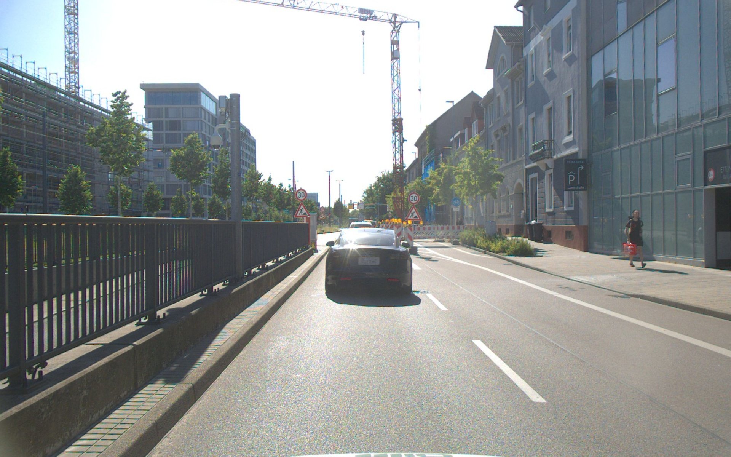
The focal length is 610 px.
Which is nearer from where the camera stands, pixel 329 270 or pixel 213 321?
pixel 213 321

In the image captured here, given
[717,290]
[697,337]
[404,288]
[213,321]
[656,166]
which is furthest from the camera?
[656,166]

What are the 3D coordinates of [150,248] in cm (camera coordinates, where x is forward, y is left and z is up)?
(601, 216, -22)

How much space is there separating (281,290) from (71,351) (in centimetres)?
856

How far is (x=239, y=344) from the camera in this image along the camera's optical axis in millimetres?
7132

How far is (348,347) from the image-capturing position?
7.78 meters

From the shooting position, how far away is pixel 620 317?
10884mm

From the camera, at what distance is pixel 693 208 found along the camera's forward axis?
2101 centimetres

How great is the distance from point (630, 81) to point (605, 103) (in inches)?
109

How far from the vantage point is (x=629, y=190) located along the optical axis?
2591cm

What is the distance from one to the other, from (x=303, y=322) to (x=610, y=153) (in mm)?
22452

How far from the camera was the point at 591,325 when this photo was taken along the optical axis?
9.99 meters

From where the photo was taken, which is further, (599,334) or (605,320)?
(605,320)

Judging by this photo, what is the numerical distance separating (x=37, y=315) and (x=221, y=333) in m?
4.15

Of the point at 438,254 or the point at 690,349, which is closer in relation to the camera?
the point at 690,349

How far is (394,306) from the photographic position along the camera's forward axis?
11.8 metres

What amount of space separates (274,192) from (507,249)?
36.8 meters

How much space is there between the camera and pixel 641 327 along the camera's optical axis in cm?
983

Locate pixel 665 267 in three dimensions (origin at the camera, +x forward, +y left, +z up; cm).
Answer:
(2043, -976, -135)

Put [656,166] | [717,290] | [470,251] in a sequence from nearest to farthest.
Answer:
1. [717,290]
2. [656,166]
3. [470,251]

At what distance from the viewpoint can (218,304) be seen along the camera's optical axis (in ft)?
25.9

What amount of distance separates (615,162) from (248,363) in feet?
79.8

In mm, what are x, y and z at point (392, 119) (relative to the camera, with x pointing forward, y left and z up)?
(78338, -2722, 12756)
